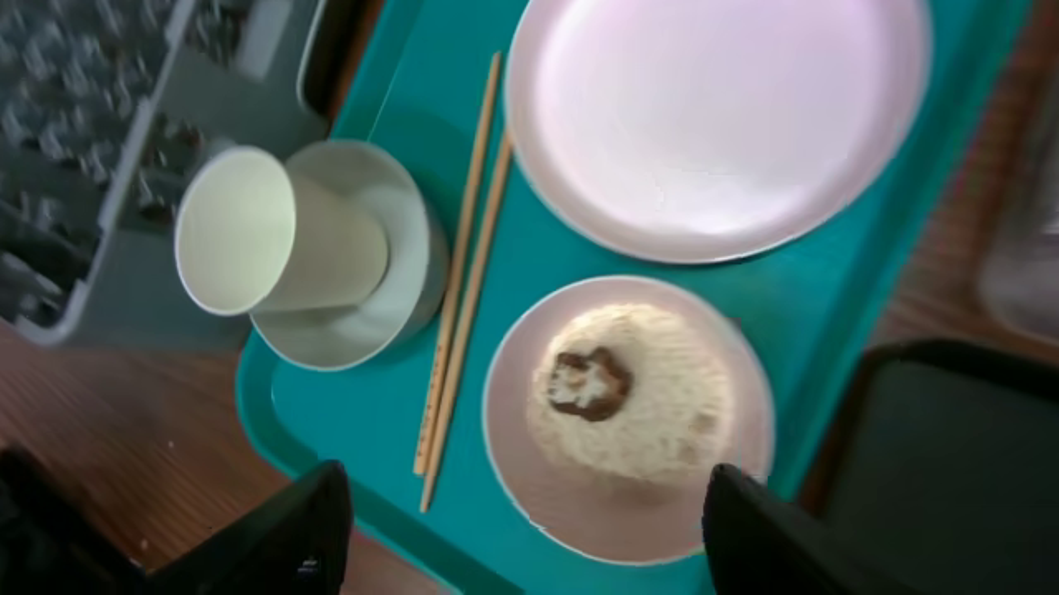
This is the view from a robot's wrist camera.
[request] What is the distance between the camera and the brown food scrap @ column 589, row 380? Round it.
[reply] about 24 centimetres
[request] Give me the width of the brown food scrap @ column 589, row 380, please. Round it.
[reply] about 4 centimetres
